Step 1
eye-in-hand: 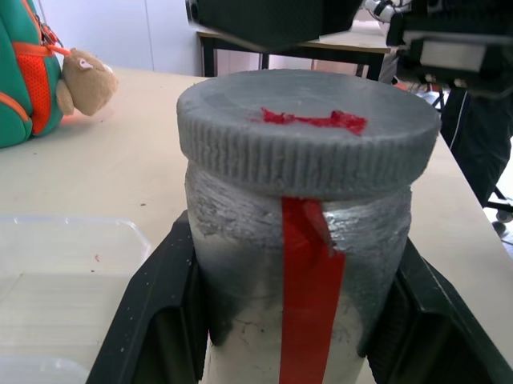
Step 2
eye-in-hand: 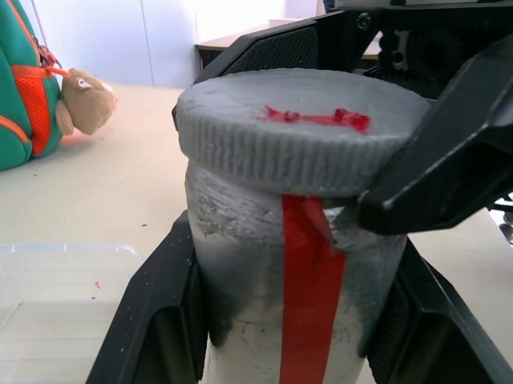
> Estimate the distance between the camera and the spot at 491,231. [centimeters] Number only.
30.4
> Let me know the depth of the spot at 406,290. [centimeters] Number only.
6.0
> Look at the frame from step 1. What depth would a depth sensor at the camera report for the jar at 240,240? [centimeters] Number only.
5.7
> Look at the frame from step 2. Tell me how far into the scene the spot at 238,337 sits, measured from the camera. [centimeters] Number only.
6.6
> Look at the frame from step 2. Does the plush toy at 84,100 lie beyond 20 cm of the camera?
yes
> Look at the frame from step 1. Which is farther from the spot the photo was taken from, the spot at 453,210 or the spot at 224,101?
spot at 453,210
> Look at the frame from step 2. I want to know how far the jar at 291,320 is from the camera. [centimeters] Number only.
6.0
